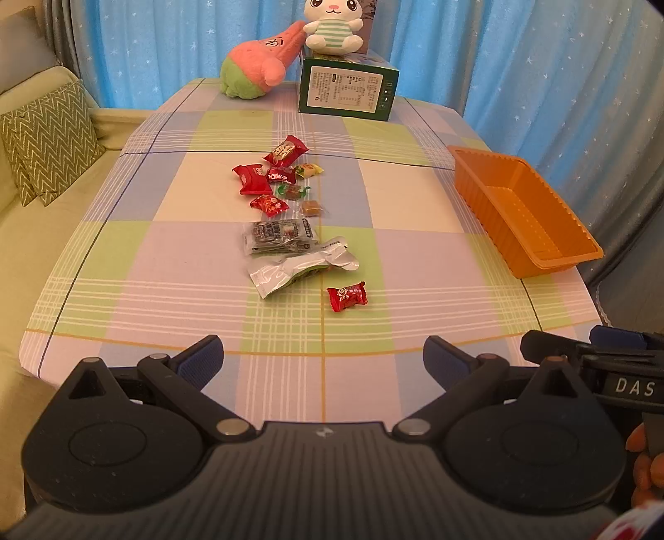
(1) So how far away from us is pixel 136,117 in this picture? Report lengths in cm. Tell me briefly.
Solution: Looks like 95.4 centimetres.
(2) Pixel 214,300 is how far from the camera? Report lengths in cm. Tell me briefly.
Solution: About 30.7 centimetres from the camera.
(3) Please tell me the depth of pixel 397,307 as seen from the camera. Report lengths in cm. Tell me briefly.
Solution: Looks like 33.2 centimetres.
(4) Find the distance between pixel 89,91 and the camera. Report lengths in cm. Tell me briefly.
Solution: Looks like 96.8 centimetres.
